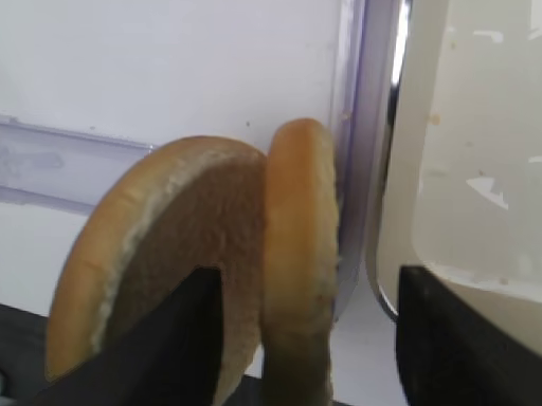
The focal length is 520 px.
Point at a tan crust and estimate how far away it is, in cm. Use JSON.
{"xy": [301, 211], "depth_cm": 11.1}
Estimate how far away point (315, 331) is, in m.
0.103
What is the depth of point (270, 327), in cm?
10.5
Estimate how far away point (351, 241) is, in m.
0.189
